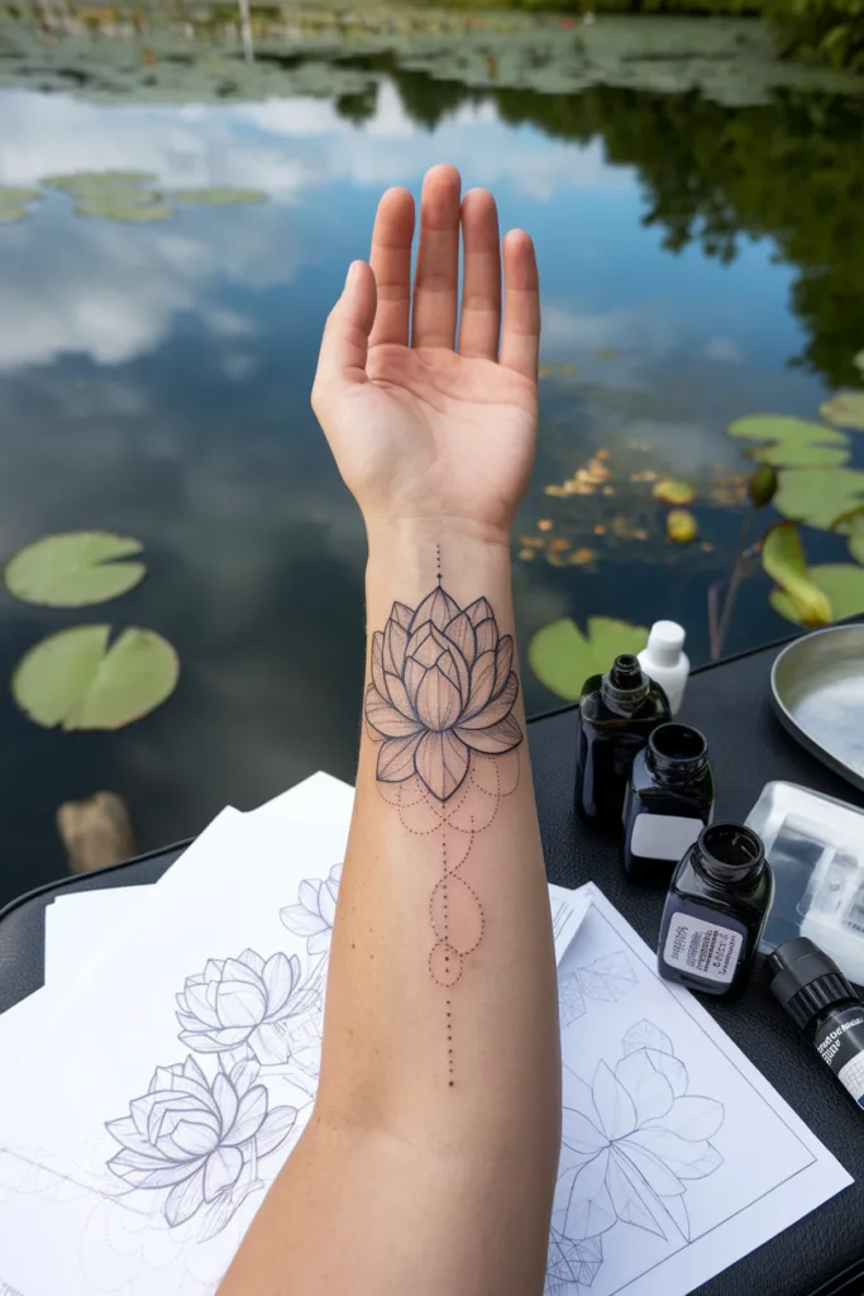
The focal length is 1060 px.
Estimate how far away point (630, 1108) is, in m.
0.452
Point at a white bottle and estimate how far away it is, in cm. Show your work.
Position in the image: (667, 660)
Endpoints: (660, 622), (676, 714)
Apparent span = √((676 - 660)² + (714 - 622)²) = 93 px
Real span ≈ 5.1 cm
Depth = focal length · real span / apparent span = 1060 · 5.1 / 93 = 58.1 cm
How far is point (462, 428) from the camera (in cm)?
55.5
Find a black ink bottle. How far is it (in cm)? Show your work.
Position in the image: (716, 911)
Endpoints: (698, 989), (736, 823)
Apparent span = √((736 - 698)² + (989 - 823)²) = 170 px
Real span ≈ 7.3 cm
Depth = focal length · real span / apparent span = 1060 · 7.3 / 170 = 45.5 cm
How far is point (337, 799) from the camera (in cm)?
57.4
